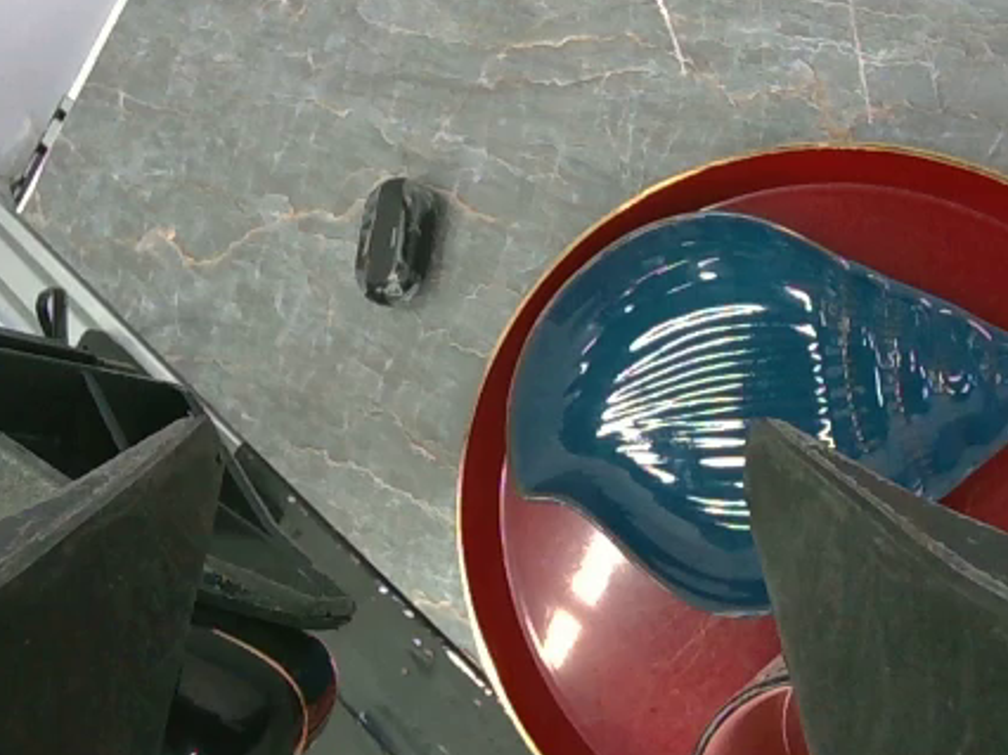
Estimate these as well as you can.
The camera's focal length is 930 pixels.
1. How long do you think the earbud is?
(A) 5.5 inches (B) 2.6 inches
B
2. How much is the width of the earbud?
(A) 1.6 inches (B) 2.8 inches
A
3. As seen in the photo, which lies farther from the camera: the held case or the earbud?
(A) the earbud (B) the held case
A
